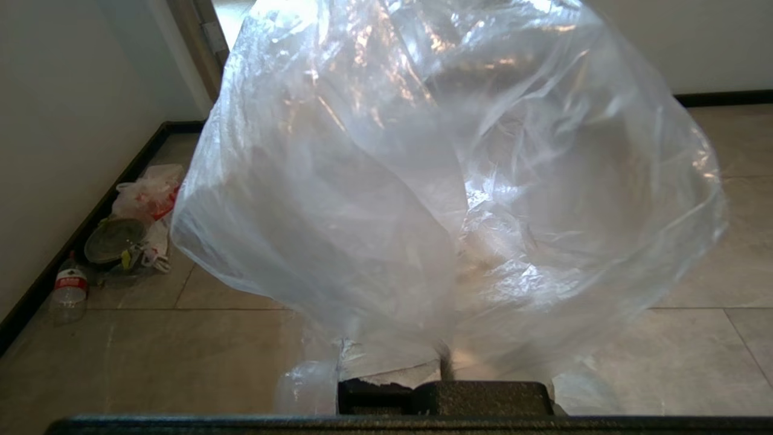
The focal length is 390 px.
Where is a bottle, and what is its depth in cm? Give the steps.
Position in the image: (70, 286)
Opposite edges: (65, 323), (75, 259)
Span in the image = √((75 − 65)² + (323 − 259)²) = 65 px
Real span ≈ 15.5 cm
Distance from the camera = focal length × real span / span in the image = 390 × 15.5 / 65 = 93.0 cm
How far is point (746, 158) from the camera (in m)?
1.08
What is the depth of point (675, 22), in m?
1.10
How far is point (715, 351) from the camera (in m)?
0.72
